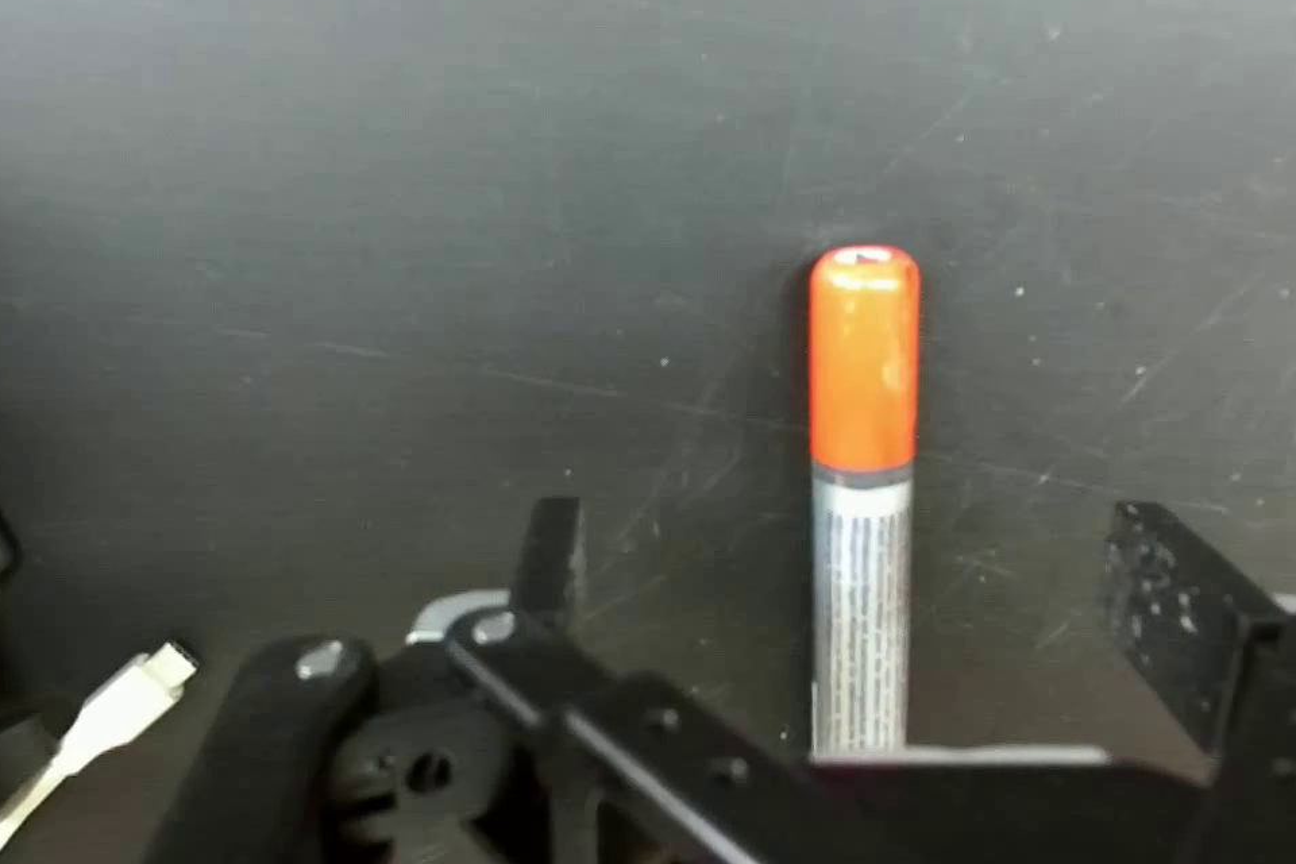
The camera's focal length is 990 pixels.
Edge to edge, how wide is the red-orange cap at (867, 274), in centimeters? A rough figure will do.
2 centimeters
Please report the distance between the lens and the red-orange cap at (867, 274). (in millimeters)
159 millimeters
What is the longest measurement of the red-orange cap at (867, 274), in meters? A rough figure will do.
0.04 meters
